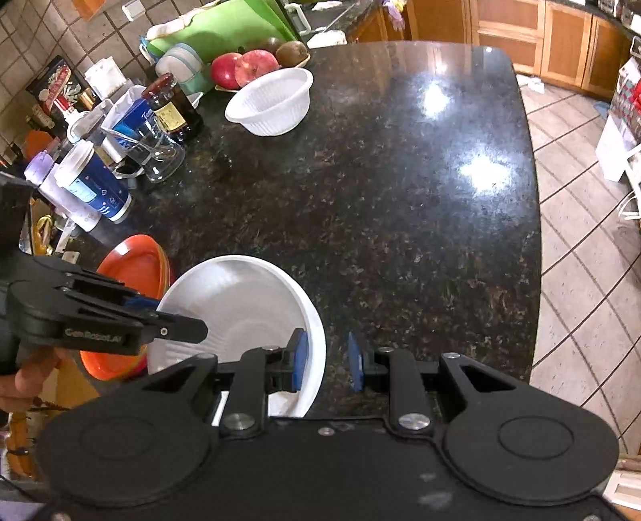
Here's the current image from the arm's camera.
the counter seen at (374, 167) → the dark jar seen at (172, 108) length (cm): 36.6
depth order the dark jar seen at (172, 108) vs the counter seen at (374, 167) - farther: dark jar
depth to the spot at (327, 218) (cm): 29.9
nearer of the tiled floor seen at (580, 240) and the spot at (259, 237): spot at (259, 237)
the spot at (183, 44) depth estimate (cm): 48.4
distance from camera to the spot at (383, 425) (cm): 5.6
